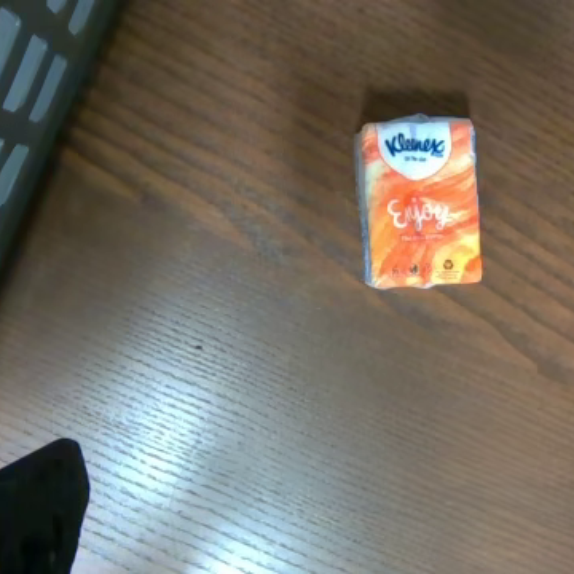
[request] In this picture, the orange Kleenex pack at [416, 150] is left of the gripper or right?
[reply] right
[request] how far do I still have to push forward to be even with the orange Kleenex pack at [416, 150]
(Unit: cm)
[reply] 16.2
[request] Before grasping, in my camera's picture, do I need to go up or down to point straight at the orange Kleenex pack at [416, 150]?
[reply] up
